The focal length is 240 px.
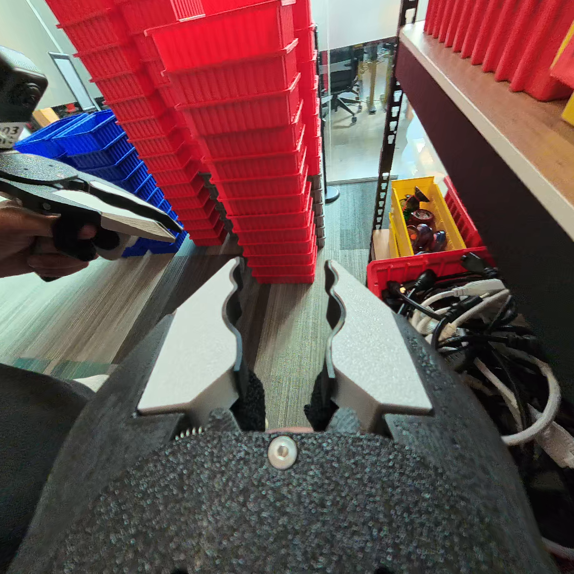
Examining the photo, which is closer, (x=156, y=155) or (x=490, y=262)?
(x=490, y=262)

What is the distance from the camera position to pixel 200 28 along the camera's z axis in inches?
27.19

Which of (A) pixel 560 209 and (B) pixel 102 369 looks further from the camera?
(B) pixel 102 369

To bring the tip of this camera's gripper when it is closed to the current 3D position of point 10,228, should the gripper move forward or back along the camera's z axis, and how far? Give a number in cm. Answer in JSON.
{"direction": "forward", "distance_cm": 6.1}

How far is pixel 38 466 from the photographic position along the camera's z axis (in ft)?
0.681

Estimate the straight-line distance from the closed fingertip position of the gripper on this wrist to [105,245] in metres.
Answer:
0.211

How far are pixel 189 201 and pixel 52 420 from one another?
66.06 inches

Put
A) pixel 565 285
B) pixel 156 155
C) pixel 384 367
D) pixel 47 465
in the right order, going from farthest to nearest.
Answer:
1. pixel 156 155
2. pixel 47 465
3. pixel 565 285
4. pixel 384 367

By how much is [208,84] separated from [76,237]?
0.838 m

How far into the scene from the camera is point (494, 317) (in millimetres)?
342

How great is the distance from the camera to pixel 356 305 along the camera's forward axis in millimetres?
97

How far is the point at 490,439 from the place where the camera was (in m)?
0.055

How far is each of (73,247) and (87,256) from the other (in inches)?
0.55

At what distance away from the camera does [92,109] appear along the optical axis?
179.3 centimetres

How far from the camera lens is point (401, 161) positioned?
1.874 metres

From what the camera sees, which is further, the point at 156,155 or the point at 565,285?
the point at 156,155

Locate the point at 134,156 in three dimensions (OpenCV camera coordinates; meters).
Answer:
(-1.022, -0.874, 1.616)

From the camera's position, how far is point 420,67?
1.104 feet

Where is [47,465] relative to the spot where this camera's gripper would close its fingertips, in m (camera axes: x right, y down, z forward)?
(-0.211, 0.173, 0.061)

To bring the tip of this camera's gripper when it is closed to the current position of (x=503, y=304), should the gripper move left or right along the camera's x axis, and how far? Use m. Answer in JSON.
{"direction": "right", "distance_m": 0.299}

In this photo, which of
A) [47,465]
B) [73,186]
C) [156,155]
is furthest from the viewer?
[156,155]

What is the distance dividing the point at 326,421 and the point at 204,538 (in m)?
0.518

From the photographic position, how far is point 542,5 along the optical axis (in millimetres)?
186

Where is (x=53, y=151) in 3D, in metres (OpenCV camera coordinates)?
(-1.388, -0.806, 1.432)

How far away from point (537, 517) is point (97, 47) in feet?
6.305

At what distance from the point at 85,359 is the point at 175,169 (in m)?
1.330

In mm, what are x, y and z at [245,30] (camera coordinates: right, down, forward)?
(-117, -727, 684)
